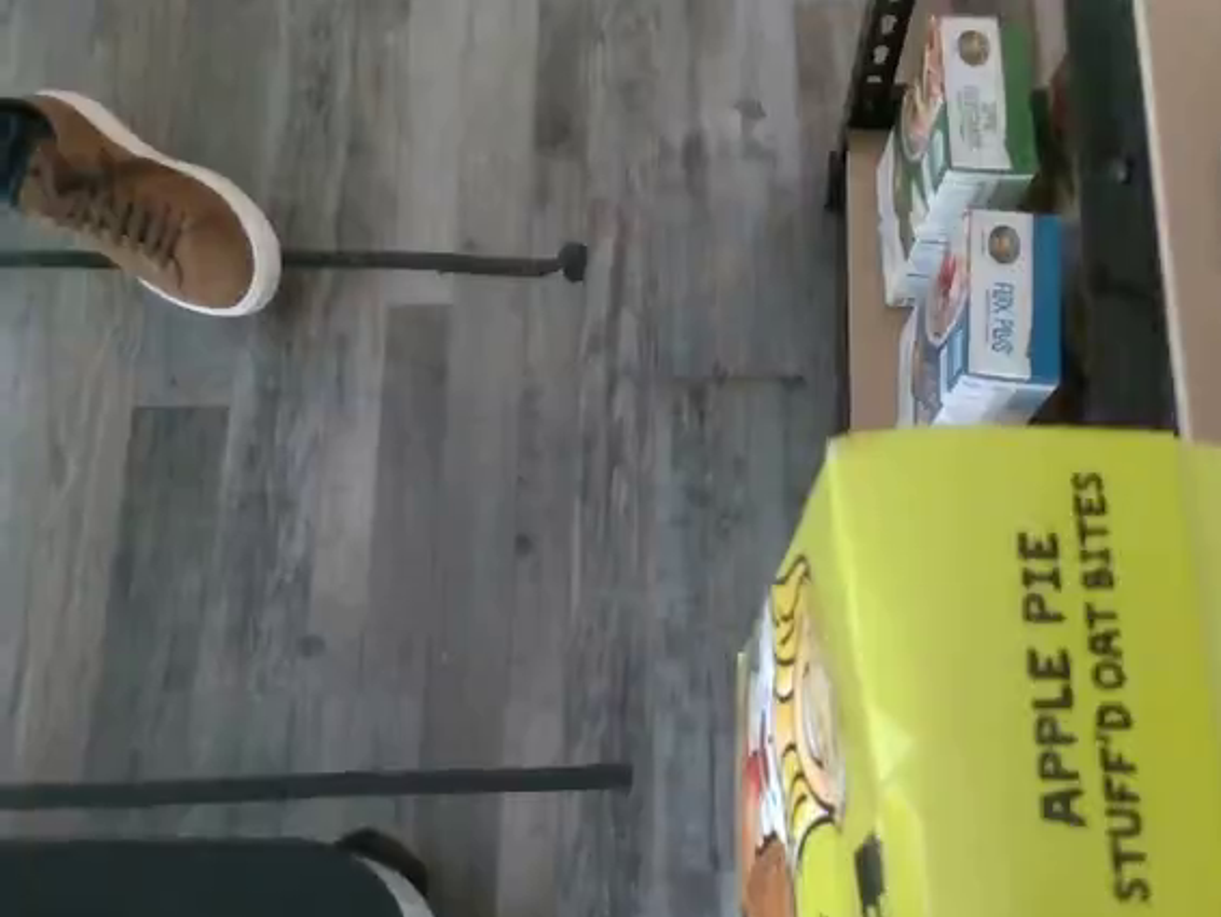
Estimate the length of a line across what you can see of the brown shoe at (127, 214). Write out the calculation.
Physical size ≈ 9.9 cm
Opposite edges: (103, 256), (163, 153)
Apparent size = √((163 - 103)² + (256 - 153)²) = 119 px
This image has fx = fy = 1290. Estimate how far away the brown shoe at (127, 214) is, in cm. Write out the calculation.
Distance = focal length × physical size / apparent size = 1290 × 9.9 / 119 = 107.3 cm
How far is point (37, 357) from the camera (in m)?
1.145
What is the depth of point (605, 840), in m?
1.016
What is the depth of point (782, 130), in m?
1.231
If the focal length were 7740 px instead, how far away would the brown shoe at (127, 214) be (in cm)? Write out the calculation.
Distance = focal length × physical size / apparent size = 7740 × 9.9 / 119 = 643.9 cm
